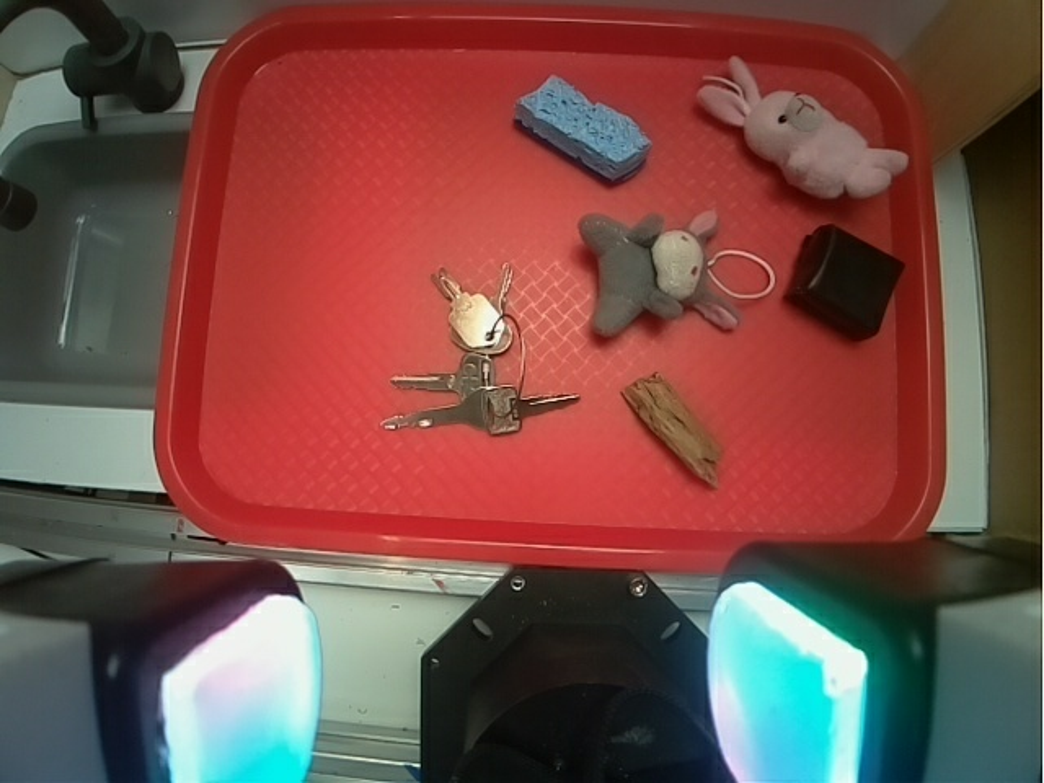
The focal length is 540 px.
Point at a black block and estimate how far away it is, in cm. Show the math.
Position in the image: (844, 283)
Edges: (798, 258), (887, 306)
Apparent size = √((887 - 798)² + (306 - 258)²) = 101 px
Actual size ≈ 5.0 cm
Depth = focal length × actual size / apparent size = 540 × 5.0 / 101 = 26.7 cm
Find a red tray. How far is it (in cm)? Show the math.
Position in the image: (328, 245)
Edges: (173, 271), (939, 301)
Apparent size = √((939 - 173)² + (301 - 271)²) = 767 px
Actual size ≈ 41.4 cm
Depth = focal length × actual size / apparent size = 540 × 41.4 / 767 = 29.1 cm
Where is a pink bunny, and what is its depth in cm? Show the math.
Position in the image: (798, 137)
Edges: (778, 167), (818, 101)
Apparent size = √((818 - 778)² + (167 - 101)²) = 77 px
Actual size ≈ 3.8 cm
Depth = focal length × actual size / apparent size = 540 × 3.8 / 77 = 26.6 cm
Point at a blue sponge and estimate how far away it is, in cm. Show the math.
Position in the image: (583, 132)
Edges: (528, 93), (642, 164)
Apparent size = √((642 - 528)² + (164 - 93)²) = 134 px
Actual size ≈ 7.3 cm
Depth = focal length × actual size / apparent size = 540 × 7.3 / 134 = 29.4 cm
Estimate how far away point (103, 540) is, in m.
0.296
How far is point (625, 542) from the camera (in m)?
0.269
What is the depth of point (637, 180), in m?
0.297
